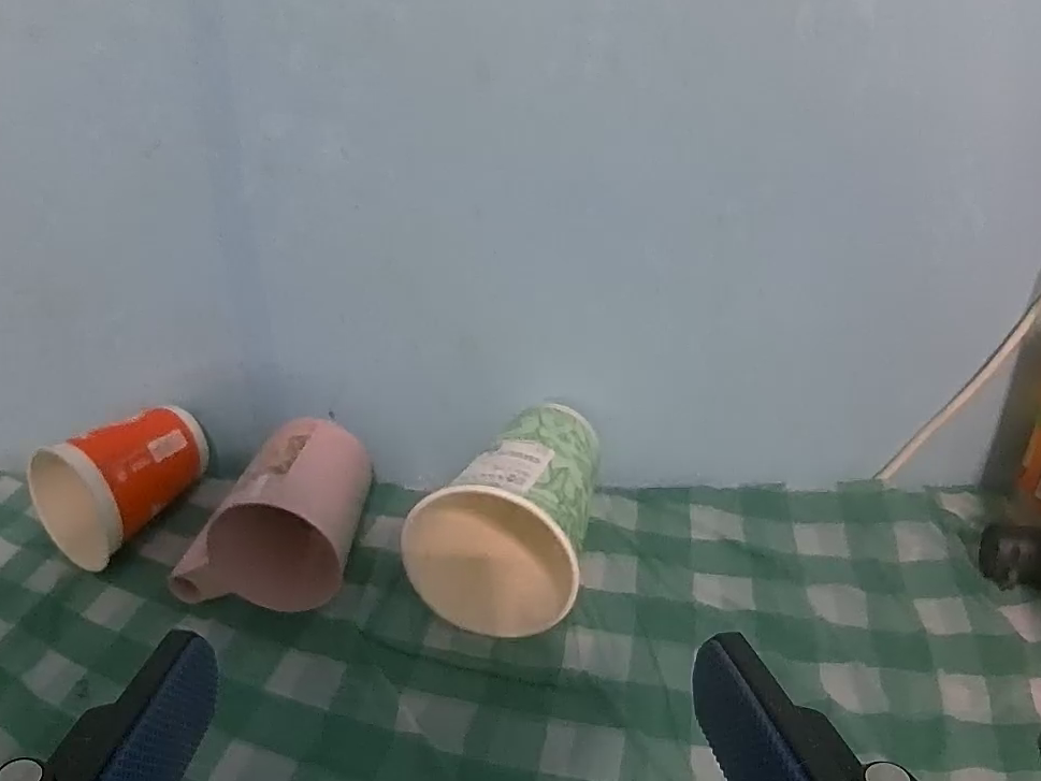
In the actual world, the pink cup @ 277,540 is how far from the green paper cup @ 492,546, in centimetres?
I get 12.1 cm.
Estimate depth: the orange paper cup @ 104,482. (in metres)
Close to 0.354 m.
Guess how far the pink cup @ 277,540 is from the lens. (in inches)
Looks like 14.4 in.
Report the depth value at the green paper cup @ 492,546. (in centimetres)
About 36.9 cm.
